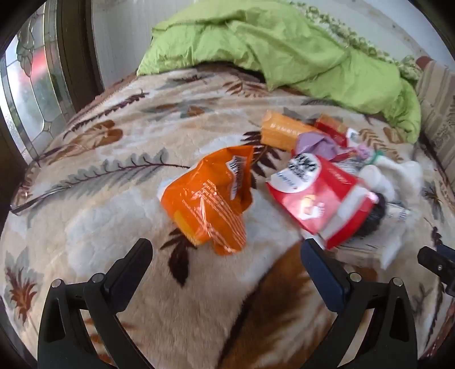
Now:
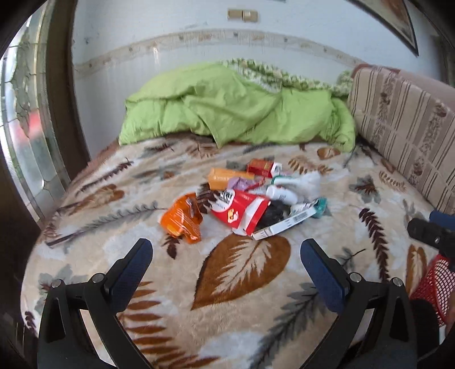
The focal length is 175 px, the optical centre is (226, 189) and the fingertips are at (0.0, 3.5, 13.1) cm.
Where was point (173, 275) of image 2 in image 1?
[178, 322]
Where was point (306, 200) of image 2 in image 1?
[402, 202]
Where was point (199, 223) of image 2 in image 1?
[243, 210]
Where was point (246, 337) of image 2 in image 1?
out of view
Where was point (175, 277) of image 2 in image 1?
[182, 327]
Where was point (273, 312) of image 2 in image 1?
out of view
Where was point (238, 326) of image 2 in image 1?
out of view
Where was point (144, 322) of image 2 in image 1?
out of view
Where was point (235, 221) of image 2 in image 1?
[312, 220]
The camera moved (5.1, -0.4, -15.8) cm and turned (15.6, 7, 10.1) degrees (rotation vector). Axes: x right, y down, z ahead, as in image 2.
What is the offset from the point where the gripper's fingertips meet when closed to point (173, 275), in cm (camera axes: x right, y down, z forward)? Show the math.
In image 1: (178, 322)
Lens distortion: too large to triangulate
Estimated depth ~ 21.6 cm
Right of the camera ~ -7.5 cm
Down from the camera ~ 12.2 cm
From the fingertips = (right, down, depth) - fingertips = (-7.5, 12.2, 21.6) - (0.0, 3.5, 13.1) = (-7.5, 8.7, 8.5) cm
Would the fingertips close on that exact spot? no
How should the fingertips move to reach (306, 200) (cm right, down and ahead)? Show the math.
In image 1: (402, 202)
Lens distortion: too large to triangulate
Estimated depth ~ 30.8 cm
Right of the camera ~ 15.1 cm
Down from the camera ~ 2.2 cm
From the fingertips = (right, down, depth) - fingertips = (15.1, 2.2, 30.8) - (0.0, 3.5, 13.1) = (15.1, -1.3, 17.7) cm
Would the fingertips close on that exact spot? no
